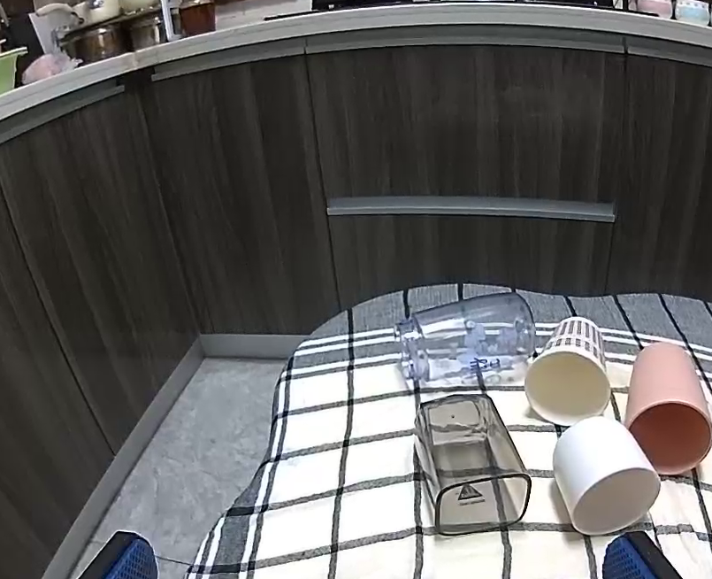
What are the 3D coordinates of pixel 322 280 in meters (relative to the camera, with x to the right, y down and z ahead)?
(-0.075, -0.021, 1.224)

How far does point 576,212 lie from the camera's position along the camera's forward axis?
3.326 ft

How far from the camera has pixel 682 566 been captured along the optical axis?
289 mm

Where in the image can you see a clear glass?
(464, 338)

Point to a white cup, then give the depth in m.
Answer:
(606, 477), 0.302 m

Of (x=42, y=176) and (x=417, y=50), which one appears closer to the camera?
(x=42, y=176)

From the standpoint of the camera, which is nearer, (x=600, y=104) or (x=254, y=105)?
(x=600, y=104)

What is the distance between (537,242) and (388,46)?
48.6 cm

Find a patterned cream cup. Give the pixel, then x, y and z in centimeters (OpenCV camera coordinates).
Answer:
(570, 369), at (17.3, 6.1, 41.3)

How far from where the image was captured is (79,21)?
4.473 feet

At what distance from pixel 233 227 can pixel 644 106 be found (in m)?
0.894

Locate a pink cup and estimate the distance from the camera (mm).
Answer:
[668, 408], 364 mm

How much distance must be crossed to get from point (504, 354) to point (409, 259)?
654 mm

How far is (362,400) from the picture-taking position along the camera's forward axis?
48.8cm

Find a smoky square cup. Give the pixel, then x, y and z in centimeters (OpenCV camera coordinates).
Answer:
(469,463), at (8.0, 12.2, 36.4)

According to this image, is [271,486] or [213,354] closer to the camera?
[271,486]

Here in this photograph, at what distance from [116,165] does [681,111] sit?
1.106 meters

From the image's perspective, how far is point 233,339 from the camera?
136.4cm

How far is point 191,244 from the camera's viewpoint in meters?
1.251

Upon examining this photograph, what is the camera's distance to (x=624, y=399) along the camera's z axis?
17.60 inches

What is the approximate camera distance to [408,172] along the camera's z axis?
1.061 metres

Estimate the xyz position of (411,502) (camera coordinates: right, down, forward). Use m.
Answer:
(0.041, 0.156, 0.378)

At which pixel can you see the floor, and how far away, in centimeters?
[174,453], 112.2 centimeters
